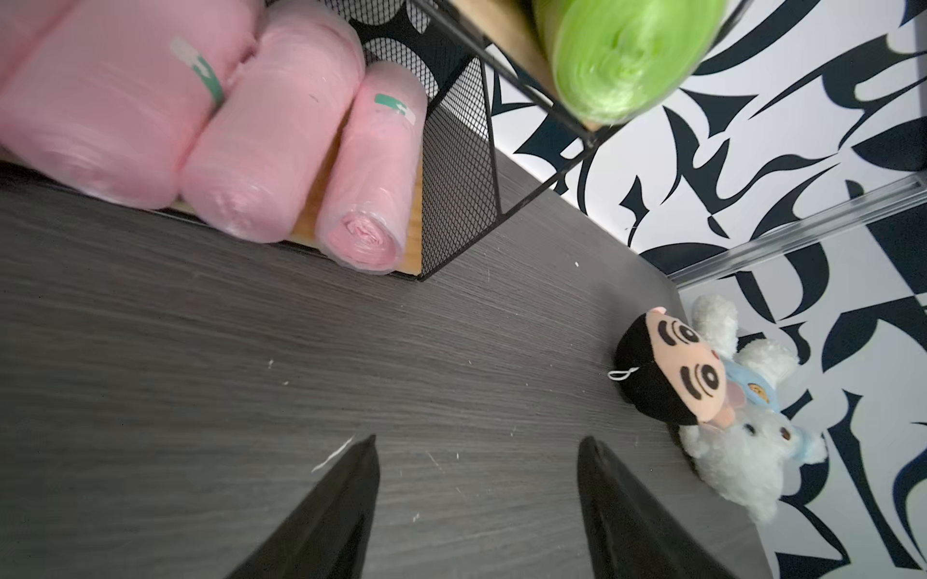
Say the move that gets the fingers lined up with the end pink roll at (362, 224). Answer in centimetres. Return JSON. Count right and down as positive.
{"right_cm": -5.8, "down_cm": -3.5}
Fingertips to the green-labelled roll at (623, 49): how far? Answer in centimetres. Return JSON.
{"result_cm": 11.4}
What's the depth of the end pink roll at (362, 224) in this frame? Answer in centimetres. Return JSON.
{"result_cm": 17.1}
